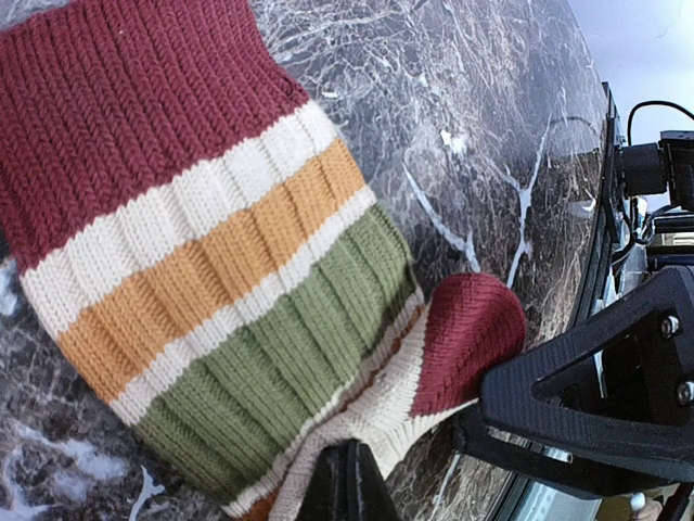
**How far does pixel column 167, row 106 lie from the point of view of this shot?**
65 millimetres

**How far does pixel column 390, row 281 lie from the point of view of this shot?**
100 millimetres

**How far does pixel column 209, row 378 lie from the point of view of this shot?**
71 millimetres

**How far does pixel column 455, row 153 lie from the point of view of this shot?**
143 millimetres

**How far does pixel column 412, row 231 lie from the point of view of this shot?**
125 millimetres

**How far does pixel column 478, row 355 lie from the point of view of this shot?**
95 millimetres

